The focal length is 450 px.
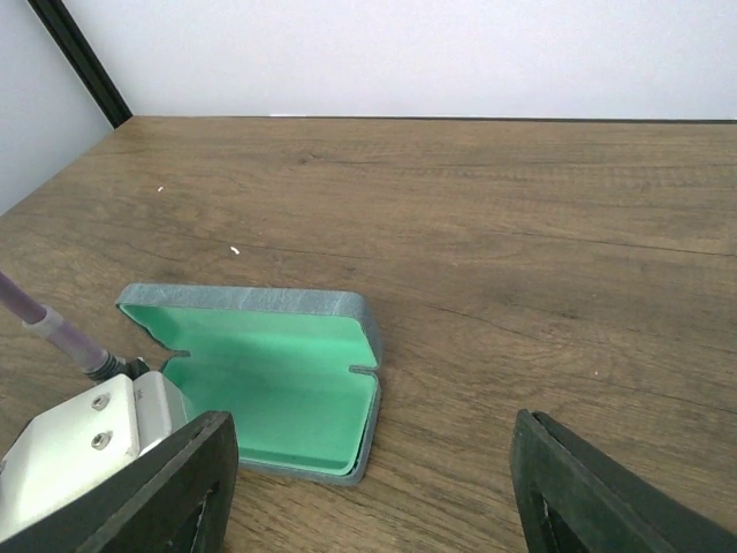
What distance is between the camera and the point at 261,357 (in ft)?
0.997

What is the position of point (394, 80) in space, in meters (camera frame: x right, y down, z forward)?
(0.033, -0.231, 0.526)

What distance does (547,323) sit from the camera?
0.980ft

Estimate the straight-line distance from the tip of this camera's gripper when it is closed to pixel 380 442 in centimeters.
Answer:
18.4

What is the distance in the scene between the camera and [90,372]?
0.588 ft

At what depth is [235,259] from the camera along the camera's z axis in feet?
1.355

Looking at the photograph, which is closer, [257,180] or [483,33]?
[483,33]

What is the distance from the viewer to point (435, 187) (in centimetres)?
42.5

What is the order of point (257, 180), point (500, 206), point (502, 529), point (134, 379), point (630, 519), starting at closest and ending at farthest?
point (630, 519) → point (134, 379) → point (502, 529) → point (500, 206) → point (257, 180)

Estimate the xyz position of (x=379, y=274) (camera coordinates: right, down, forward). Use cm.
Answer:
(1.0, -0.1, 36.2)

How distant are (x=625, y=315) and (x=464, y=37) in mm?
327

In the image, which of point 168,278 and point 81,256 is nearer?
point 168,278

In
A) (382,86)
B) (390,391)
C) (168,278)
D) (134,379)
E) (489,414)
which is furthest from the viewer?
(382,86)

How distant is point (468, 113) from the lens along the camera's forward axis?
522 millimetres

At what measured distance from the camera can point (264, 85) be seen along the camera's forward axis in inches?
23.78

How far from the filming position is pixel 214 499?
0.090 m

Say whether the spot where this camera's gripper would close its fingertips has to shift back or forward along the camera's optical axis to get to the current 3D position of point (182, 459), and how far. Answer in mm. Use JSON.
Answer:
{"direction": "back", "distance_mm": 21}

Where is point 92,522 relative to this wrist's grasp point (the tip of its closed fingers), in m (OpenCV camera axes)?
(-0.035, -0.004, -0.040)

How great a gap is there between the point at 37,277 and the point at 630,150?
1.954 feet

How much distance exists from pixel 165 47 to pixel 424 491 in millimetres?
658

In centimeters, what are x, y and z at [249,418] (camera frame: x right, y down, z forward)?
(-7.7, 9.4, 29.5)

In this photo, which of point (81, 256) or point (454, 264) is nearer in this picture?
point (454, 264)

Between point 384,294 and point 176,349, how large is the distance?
157mm

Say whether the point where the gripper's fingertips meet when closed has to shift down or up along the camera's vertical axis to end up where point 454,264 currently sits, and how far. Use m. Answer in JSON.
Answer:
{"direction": "up", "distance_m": 0.044}

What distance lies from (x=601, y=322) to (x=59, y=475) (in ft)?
0.965

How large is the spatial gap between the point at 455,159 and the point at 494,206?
0.085 metres

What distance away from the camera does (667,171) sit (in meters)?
0.373
